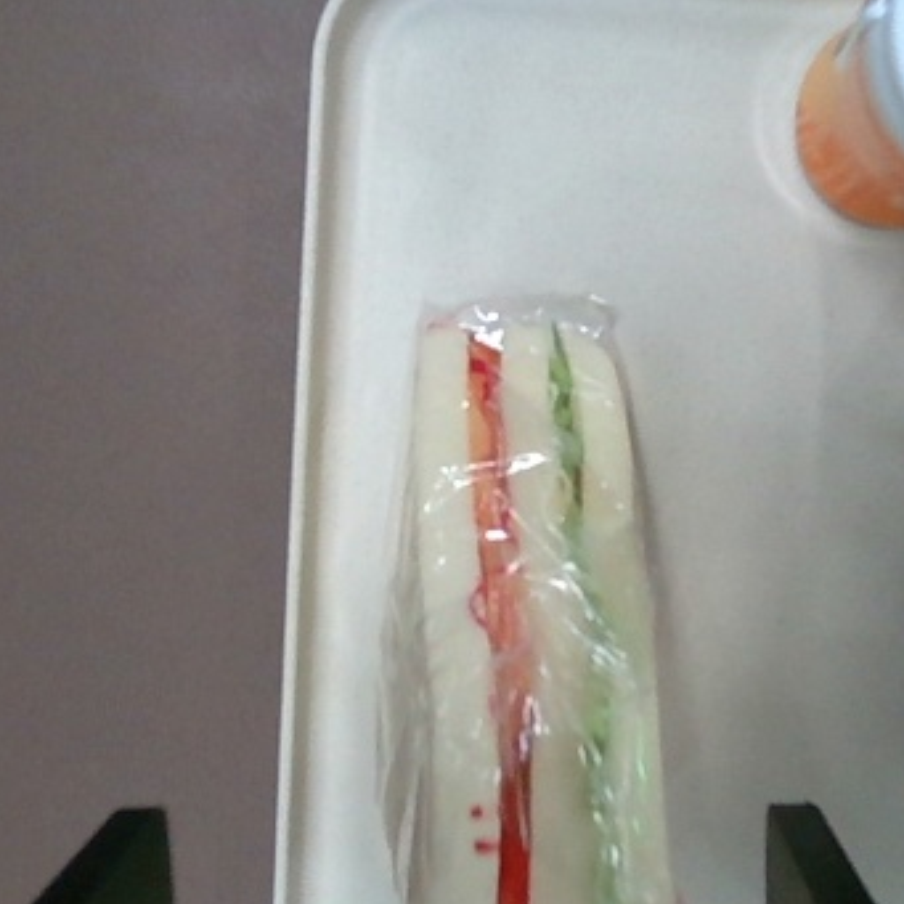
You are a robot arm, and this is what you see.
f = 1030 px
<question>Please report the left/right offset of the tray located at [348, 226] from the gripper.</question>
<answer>left by 3.9 centimetres</answer>
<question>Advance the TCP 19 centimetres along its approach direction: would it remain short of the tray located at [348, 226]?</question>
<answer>no</answer>
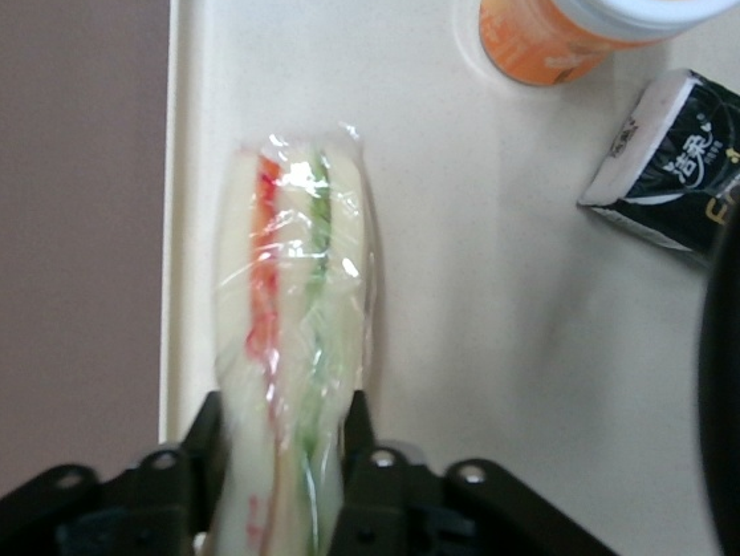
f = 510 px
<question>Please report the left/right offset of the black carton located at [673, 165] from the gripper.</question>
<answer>right by 12.6 centimetres</answer>
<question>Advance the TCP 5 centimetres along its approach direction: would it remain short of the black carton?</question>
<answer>no</answer>
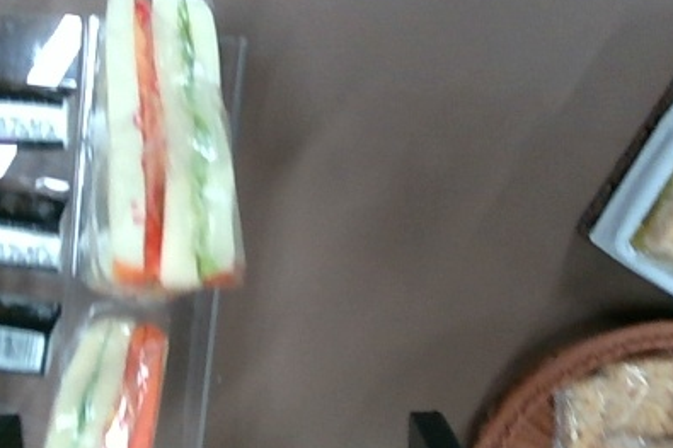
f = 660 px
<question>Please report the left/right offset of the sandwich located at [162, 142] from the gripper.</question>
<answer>left by 2.9 centimetres</answer>
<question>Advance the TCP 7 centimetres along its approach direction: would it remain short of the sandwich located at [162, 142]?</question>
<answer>yes</answer>
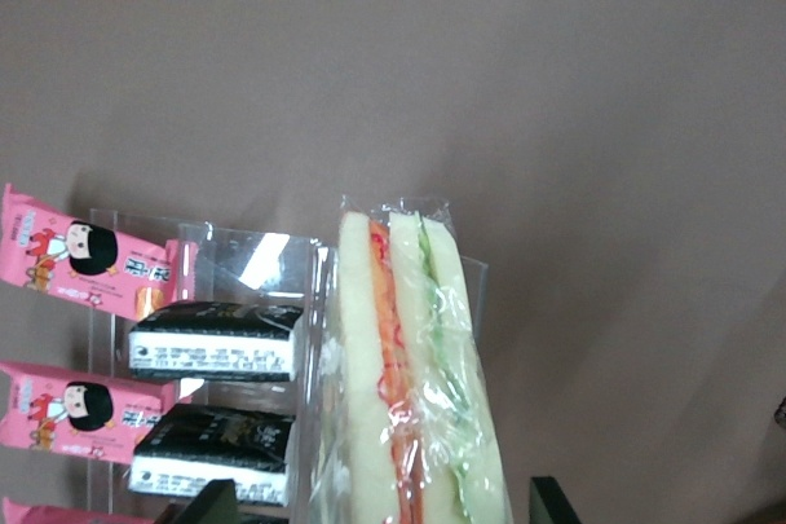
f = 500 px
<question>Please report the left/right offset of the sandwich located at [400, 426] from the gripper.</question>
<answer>right by 0.4 centimetres</answer>
